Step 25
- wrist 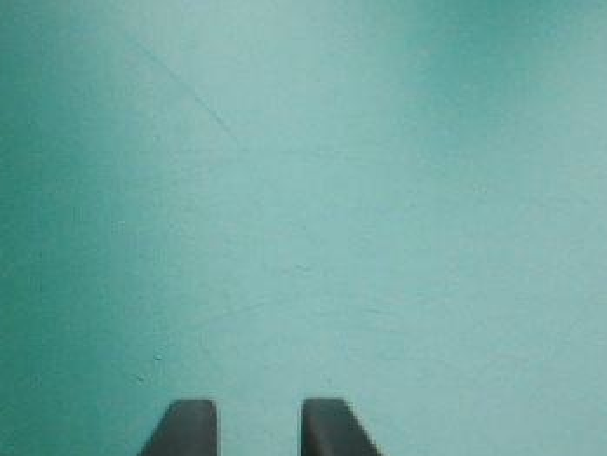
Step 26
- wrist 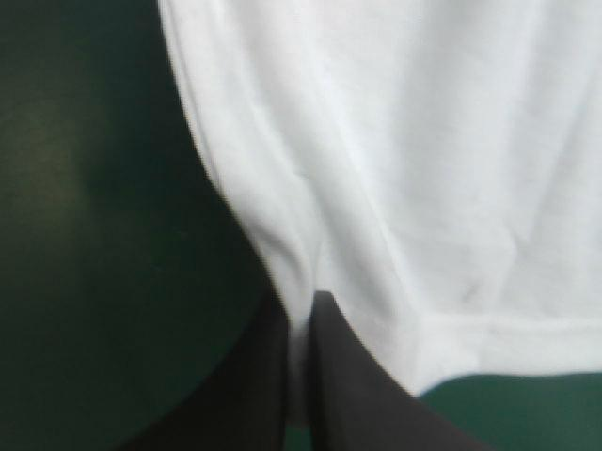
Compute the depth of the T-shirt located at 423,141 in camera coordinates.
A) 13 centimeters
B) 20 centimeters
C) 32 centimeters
A
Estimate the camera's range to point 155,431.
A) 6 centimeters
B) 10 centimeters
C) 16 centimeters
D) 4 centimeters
A
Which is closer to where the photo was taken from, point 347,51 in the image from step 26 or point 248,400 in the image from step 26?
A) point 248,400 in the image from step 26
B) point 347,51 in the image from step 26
A
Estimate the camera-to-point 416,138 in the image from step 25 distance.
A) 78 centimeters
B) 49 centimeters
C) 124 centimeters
B
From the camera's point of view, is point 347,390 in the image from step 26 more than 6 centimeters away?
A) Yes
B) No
A
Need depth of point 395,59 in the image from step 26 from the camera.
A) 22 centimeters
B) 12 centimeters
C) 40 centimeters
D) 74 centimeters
B
